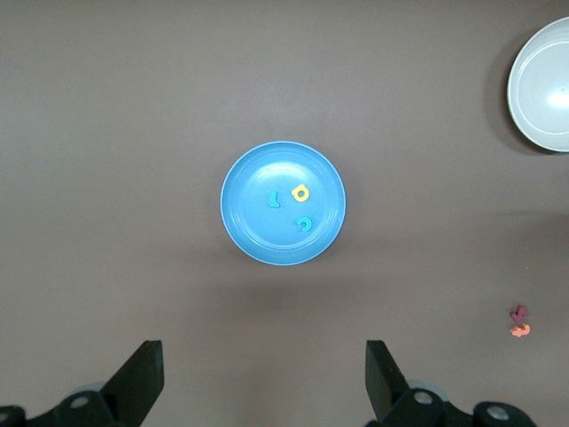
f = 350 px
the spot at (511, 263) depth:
58.3cm
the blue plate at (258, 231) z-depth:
56.6cm
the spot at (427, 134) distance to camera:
55.3cm
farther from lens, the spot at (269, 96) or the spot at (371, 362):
the spot at (269, 96)
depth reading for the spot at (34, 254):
57.9cm
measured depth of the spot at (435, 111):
54.8cm
